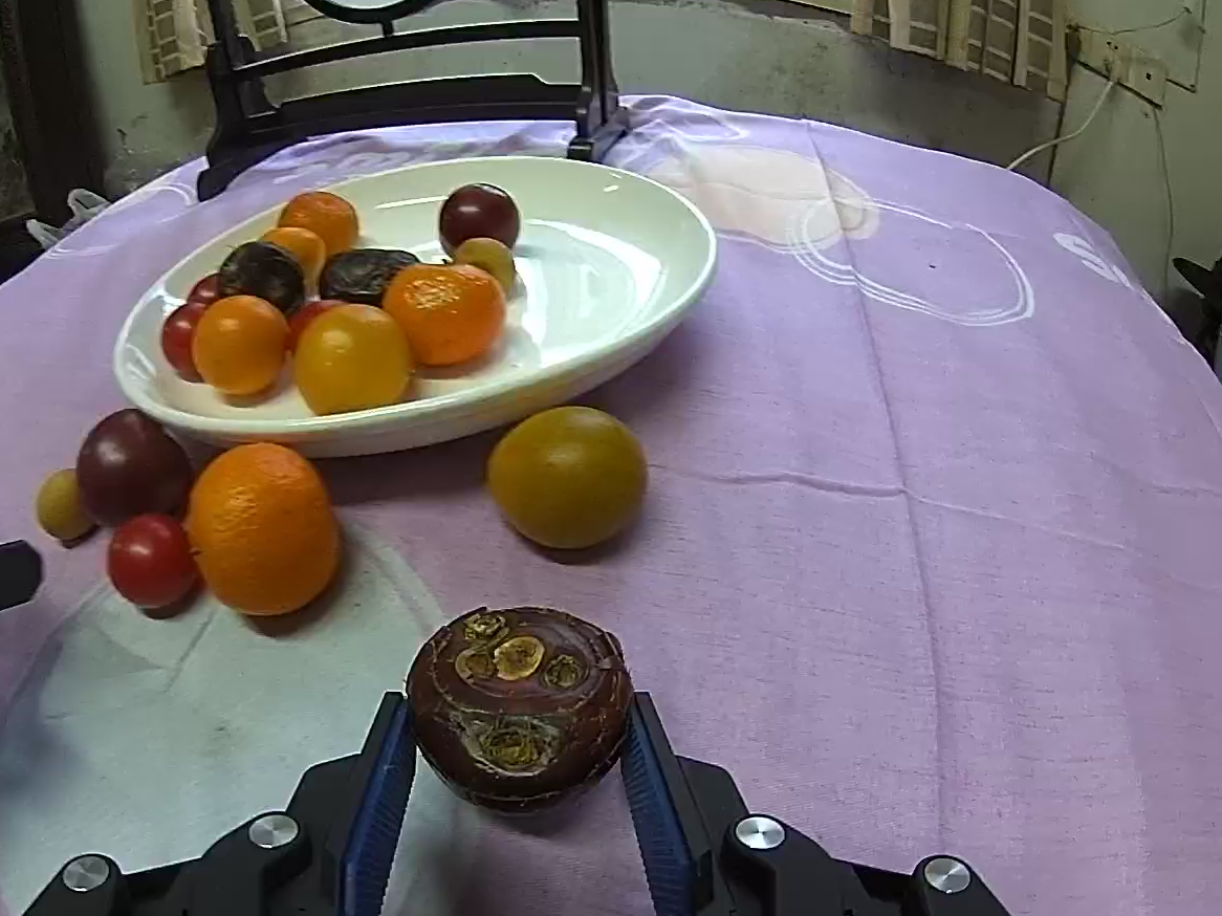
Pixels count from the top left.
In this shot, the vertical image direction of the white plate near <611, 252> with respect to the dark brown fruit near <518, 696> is up.
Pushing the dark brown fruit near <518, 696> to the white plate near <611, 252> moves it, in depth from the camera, farther
